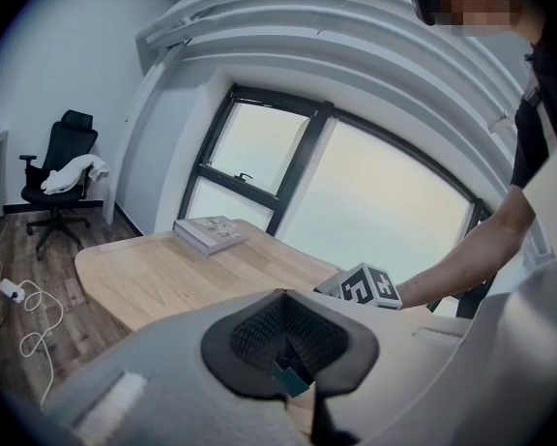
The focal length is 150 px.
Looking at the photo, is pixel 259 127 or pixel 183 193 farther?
pixel 183 193

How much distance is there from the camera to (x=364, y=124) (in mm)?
893

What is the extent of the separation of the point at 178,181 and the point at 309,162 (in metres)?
1.15

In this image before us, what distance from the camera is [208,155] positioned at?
123.3 centimetres

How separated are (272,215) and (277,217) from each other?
0.09 metres

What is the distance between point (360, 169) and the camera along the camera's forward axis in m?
1.00

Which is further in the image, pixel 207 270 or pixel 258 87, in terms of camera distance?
pixel 258 87

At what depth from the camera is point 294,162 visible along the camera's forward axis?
3.360 ft

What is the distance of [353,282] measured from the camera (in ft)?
0.66

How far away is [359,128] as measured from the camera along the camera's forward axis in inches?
36.95

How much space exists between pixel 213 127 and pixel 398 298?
5.249ft

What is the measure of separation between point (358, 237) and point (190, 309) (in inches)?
45.07

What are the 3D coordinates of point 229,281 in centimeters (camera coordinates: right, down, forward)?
(-12.6, 15.0, 35.4)

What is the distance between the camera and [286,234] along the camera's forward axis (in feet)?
3.92

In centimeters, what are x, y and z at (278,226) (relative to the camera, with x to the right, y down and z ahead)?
(0.4, 3.0, 112.5)

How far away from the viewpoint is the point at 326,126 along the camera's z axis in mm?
984

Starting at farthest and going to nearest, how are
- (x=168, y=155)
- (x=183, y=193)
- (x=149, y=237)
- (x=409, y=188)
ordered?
(x=183, y=193) > (x=168, y=155) > (x=409, y=188) > (x=149, y=237)

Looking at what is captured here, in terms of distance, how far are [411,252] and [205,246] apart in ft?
4.73

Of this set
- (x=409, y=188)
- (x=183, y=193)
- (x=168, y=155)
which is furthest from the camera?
(x=183, y=193)

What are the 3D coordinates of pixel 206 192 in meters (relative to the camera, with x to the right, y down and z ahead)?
(-0.695, -0.297, 1.313)

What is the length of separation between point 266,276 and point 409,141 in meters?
1.36

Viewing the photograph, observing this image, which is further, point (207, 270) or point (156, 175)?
point (156, 175)

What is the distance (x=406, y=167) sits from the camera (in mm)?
892
